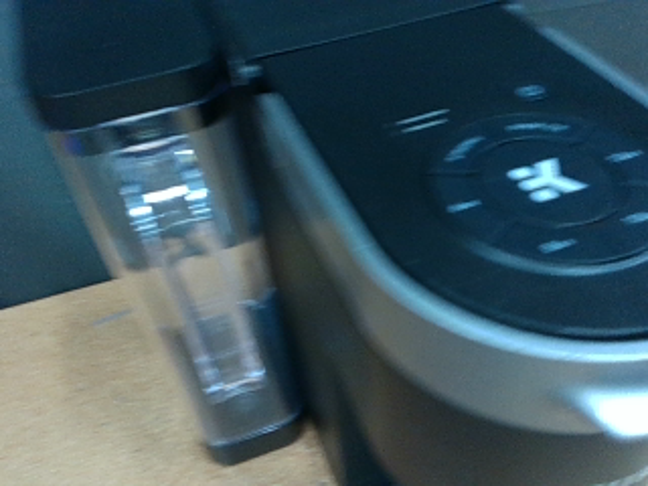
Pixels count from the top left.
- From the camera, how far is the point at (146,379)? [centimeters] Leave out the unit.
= 50
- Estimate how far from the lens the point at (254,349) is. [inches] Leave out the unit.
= 12
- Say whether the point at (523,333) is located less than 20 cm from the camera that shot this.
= Yes
